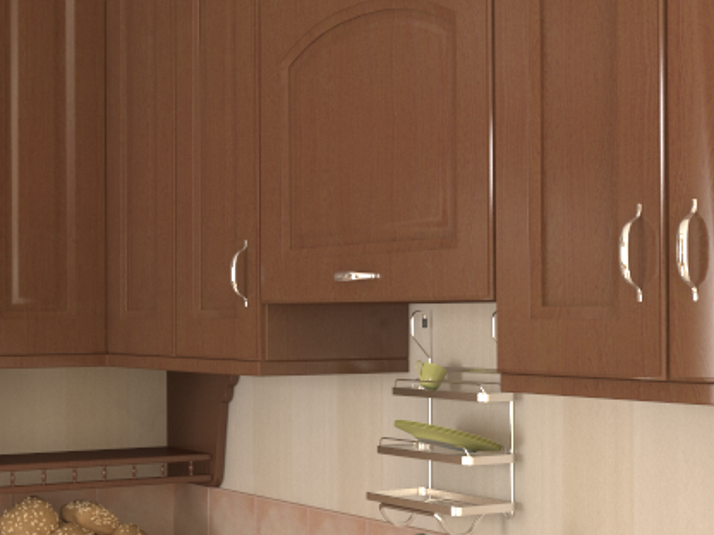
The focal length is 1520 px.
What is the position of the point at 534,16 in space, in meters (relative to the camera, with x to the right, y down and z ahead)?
(0.22, -0.32, 1.95)

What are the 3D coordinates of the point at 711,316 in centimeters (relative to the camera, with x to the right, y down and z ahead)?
(38, 5, 170)

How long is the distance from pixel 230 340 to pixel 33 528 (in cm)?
70

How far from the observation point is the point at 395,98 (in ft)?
7.21

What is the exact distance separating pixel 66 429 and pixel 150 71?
0.86 m

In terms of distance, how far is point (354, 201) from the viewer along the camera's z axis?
228cm

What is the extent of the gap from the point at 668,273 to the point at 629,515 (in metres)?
0.58

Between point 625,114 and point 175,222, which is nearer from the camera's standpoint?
point 625,114

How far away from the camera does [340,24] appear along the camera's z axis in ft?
7.63

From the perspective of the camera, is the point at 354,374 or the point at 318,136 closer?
the point at 318,136

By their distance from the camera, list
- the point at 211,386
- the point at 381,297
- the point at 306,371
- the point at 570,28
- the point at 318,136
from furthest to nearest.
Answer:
the point at 211,386 > the point at 306,371 > the point at 318,136 > the point at 381,297 > the point at 570,28

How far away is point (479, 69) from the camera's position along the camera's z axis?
203cm

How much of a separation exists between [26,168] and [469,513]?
3.75ft

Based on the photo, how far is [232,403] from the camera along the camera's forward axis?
10.5ft

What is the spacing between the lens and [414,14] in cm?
217

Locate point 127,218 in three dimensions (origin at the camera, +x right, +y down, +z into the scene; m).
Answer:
(-0.45, -0.10, 2.95)

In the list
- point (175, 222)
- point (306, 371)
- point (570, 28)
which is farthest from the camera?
point (175, 222)

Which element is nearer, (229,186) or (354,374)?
(229,186)

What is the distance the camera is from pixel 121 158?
2.96 meters

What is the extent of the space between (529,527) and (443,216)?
0.58 meters

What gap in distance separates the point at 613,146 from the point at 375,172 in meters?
0.49

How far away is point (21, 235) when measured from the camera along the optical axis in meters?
2.91

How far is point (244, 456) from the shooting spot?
315cm
